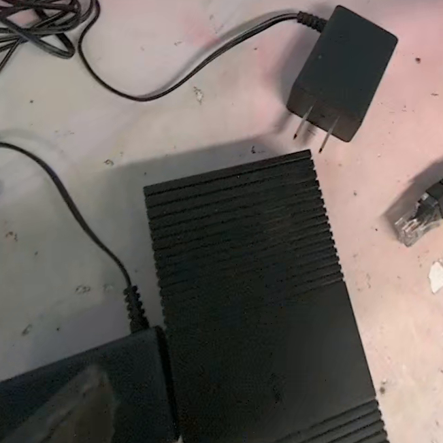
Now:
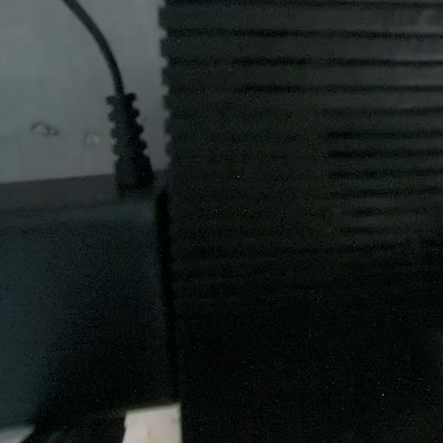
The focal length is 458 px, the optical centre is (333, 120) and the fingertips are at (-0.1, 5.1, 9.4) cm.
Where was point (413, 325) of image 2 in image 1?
[290, 331]
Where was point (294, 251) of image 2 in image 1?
[220, 300]
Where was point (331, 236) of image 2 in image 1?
[238, 294]
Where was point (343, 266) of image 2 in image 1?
[248, 308]
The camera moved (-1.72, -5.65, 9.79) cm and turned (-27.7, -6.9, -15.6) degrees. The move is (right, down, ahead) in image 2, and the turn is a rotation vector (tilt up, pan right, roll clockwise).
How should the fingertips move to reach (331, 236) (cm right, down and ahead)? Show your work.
In image 1: (238, 294)
Lens distortion: small, but non-square pixels can throw off triangulation
Estimated depth ≈ 7.5 cm
Right of the camera = (x − centre x) × depth ÷ focal length = (331 − 333) × 7.5 ÷ 458 = 0.0 cm
Down from the camera = (y − centre y) × depth ÷ focal length = (236 − 120) × 7.5 ÷ 458 = 1.9 cm
Offset = (right, down, depth) − fingertips = (0.0, 1.9, 7.5) − (-0.1, 5.1, 9.4) = (0.1, -3.2, -1.9) cm
Between the fingers? no
